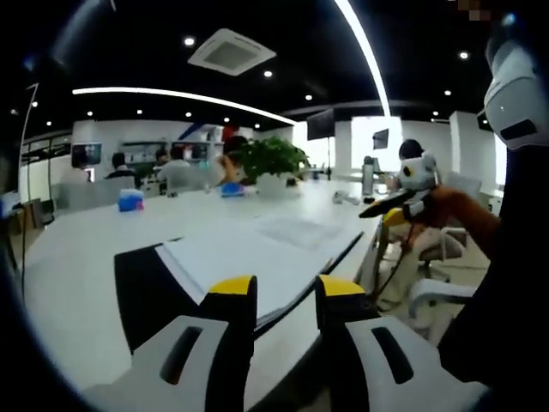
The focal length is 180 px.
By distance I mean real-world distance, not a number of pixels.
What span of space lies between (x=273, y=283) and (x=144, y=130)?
5.563 metres

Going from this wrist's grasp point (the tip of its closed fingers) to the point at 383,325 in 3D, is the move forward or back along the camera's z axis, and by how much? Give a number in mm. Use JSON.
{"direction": "back", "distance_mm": 73}

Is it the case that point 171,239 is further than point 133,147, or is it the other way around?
point 133,147

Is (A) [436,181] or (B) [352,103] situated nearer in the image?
(A) [436,181]

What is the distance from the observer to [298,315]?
174 millimetres

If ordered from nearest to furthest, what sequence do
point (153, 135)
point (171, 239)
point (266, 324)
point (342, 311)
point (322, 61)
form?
point (342, 311) < point (266, 324) < point (171, 239) < point (322, 61) < point (153, 135)

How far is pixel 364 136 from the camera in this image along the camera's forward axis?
4790 millimetres

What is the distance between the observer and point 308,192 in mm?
1089

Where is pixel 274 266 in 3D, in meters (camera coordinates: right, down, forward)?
(-0.014, 0.103, 0.273)

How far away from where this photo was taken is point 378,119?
4.544m

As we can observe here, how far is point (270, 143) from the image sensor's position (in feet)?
2.744

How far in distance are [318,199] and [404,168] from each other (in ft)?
1.857

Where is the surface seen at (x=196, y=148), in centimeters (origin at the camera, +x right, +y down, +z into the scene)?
(-239.0, -144.6, 451.8)

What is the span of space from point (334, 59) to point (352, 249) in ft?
11.545

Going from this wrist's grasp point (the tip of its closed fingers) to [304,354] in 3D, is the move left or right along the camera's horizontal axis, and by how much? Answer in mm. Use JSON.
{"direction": "right", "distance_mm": 23}

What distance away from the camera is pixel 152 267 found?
9.37 inches

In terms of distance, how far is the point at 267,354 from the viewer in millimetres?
120

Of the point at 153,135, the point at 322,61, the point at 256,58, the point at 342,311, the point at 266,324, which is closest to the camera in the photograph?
the point at 342,311

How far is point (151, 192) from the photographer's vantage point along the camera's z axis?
7.241ft

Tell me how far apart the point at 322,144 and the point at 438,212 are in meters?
5.151

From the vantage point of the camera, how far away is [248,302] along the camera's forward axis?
7.9 centimetres

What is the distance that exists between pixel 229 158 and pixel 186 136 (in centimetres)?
441.4

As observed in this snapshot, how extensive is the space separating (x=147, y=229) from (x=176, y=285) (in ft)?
1.020

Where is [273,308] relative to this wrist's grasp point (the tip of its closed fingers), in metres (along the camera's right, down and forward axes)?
(-0.008, 0.070, 0.053)

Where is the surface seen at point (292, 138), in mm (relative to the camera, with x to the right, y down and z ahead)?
(323, -2155, 6044)

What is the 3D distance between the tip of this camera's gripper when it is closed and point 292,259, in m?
0.176

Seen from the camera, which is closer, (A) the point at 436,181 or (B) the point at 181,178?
(A) the point at 436,181
